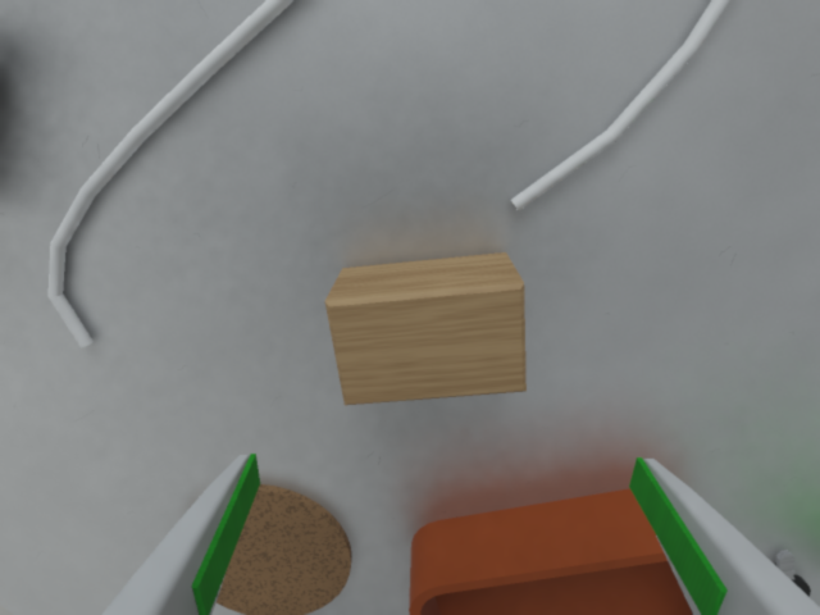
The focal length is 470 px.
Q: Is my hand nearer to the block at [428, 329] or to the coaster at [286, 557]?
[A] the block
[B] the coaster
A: A
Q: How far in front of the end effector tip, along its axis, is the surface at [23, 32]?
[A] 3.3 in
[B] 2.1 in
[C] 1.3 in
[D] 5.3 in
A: A
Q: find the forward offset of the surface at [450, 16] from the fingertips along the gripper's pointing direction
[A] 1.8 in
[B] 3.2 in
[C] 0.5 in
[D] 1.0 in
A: B
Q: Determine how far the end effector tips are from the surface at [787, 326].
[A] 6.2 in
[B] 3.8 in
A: A
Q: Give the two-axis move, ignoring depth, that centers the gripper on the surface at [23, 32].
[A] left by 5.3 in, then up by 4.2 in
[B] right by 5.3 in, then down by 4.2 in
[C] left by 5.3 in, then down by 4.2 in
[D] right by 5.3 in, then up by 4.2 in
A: A
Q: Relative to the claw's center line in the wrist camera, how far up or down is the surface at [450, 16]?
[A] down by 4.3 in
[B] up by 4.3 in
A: B
